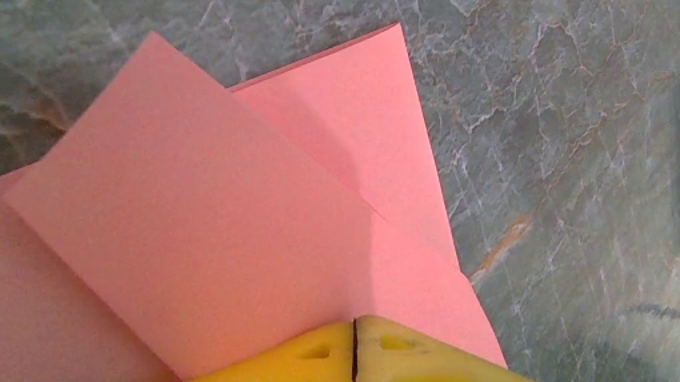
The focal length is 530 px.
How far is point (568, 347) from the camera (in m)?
0.157
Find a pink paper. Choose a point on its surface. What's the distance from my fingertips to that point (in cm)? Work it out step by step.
Where the fingertips would meet: at (352, 345), depth ≈ 9.4 cm
Pink paper: at (216, 239), depth ≈ 7.2 cm
Forward = object depth - fingertip depth = 7.2 - 9.4 = -2.2 cm
Right of the fingertips ≈ -1.9 cm
Down from the fingertips ≈ -2.3 cm
Distance = sqrt(forward^2 + right^2 + down^2) = sqrt((-2.2)^2 + (-1.9)^2 + (-2.3)^2) = 3.7 cm
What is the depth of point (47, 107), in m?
0.062
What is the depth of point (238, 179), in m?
0.074
